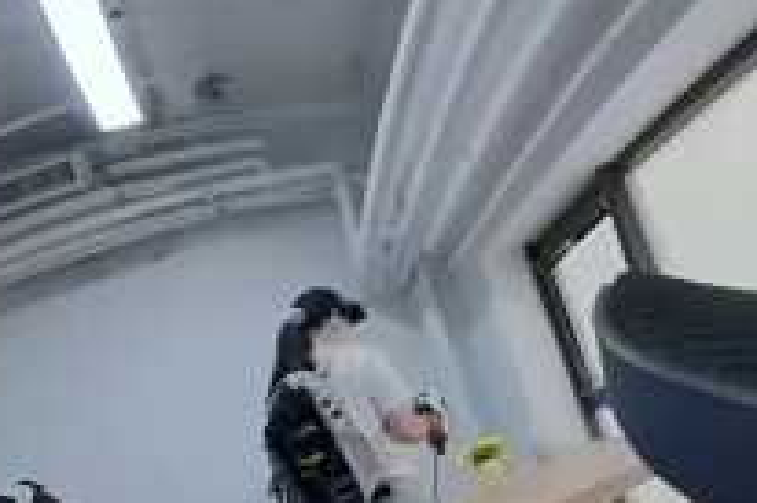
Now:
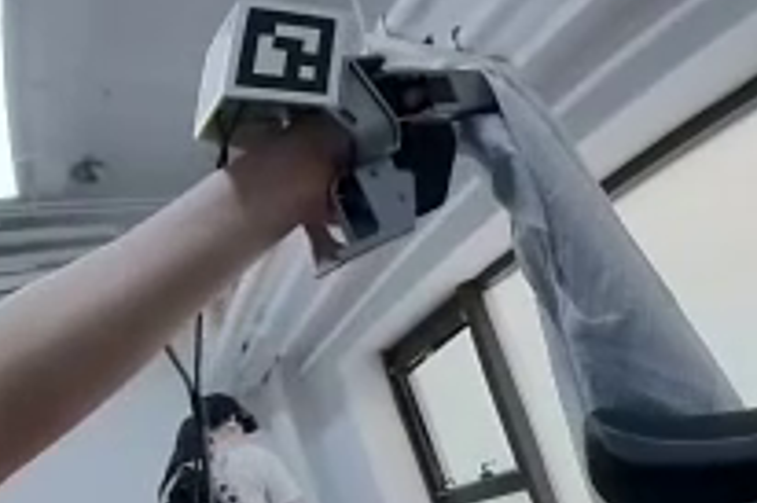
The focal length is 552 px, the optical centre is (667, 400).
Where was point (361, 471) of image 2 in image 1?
[506, 370]
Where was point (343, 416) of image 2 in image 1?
[488, 313]
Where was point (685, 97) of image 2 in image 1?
out of view
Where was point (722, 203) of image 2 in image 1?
out of view
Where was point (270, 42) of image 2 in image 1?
moved
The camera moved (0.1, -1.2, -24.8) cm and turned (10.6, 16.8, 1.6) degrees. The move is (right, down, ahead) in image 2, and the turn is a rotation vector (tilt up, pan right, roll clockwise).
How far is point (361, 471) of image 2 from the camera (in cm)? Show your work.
Match in image 1: (506, 370)
Lens distortion: too large to triangulate
Depth: about 268.4 cm
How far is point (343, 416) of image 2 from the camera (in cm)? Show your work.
Match in image 1: (488, 313)
Lens distortion: too large to triangulate
Depth: about 267.7 cm
